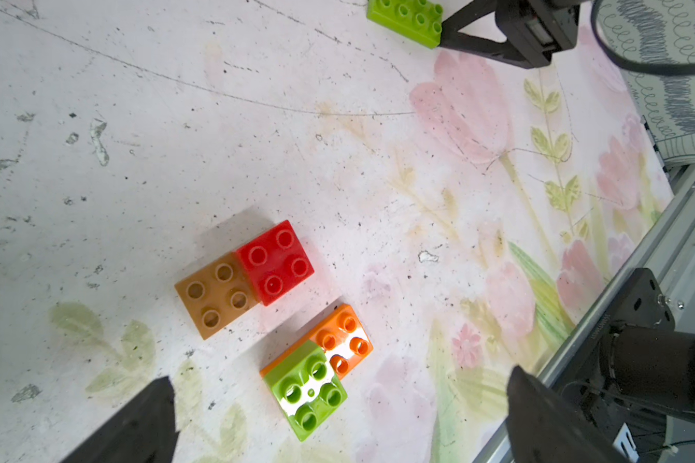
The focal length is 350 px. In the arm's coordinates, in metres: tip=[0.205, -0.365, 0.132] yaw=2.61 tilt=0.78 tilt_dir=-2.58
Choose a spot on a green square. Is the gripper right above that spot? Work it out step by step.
Green square: at (303, 382)
Where the gripper would land: (256, 335)
Error right in the picture ≈ 0.020 m
Error up in the picture ≈ -0.020 m
Picture right, in the arm's axes = (cos(yaw), sin(yaw)) = (cos(2.61), sin(2.61)) = (-0.862, 0.507)
Picture up, in the arm's axes = (-sin(yaw), cos(yaw)) = (-0.507, -0.862)
Move = error right × picture right + error up × picture up = 0.020 × (-0.862, 0.507) + (-0.020) × (-0.507, -0.862) = (-0.007, 0.027) m
New position = tip + move = (0.205, -0.365) + (-0.007, 0.027) = (0.198, -0.338) m
Length of the move = √((-0.007)² + 0.027²) = 0.028 m
Lined up (within 0.02 m)? 0.028 ≥ 0.02, so no
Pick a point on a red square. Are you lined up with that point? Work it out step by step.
Red square: at (275, 263)
Where the gripper would land: (256, 335)
Error right in the picture ≈ 0.002 m
Error up in the picture ≈ 0.037 m
Picture right, in the arm's axes = (cos(yaw), sin(yaw)) = (cos(2.61), sin(2.61)) = (-0.862, 0.507)
Picture up, in the arm's axes = (-sin(yaw), cos(yaw)) = (-0.507, -0.862)
Move = error right × picture right + error up × picture up = 0.002 × (-0.862, 0.507) + 0.037 × (-0.507, -0.862) = (-0.020, -0.031) m
New position = tip + move = (0.205, -0.365) + (-0.020, -0.031) = (0.185, -0.396) m
Length of the move = √((-0.020)² + (-0.031)²) = 0.037 m
Lined up (within 0.02 m)? 0.037 ≥ 0.02, so no
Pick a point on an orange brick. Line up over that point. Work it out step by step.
Orange brick: at (217, 295)
Where the gripper would land: (256, 335)
Error right in the picture ≈ -0.024 m
Error up in the picture ≈ 0.022 m
Picture right, in the arm's axes = (cos(yaw), sin(yaw)) = (cos(2.61), sin(2.61)) = (-0.862, 0.507)
Picture up, in the arm's axes = (-sin(yaw), cos(yaw)) = (-0.507, -0.862)
Move = error right × picture right + error up × picture up = -0.024 × (-0.862, 0.507) + 0.022 × (-0.507, -0.862) = (0.010, -0.031) m
New position = tip + move = (0.205, -0.365) + (0.010, -0.031) = (0.215, -0.396) m
Length of the move = √(0.010² + (-0.031)²) = 0.033 m
Already lined up (within 0.02 m)? 0.033 ≥ 0.02, so no
